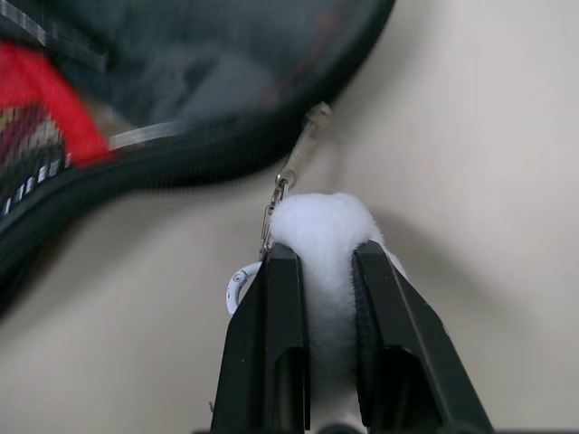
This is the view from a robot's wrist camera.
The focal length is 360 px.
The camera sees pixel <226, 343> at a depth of 6.3 centimeters.
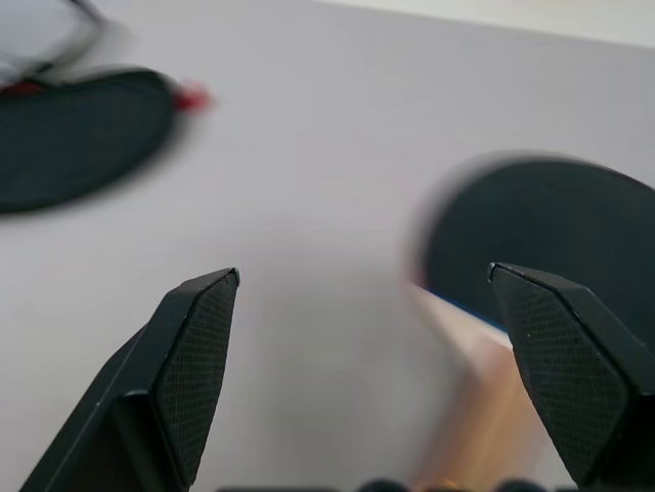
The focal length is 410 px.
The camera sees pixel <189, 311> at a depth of 7.5 centimeters.
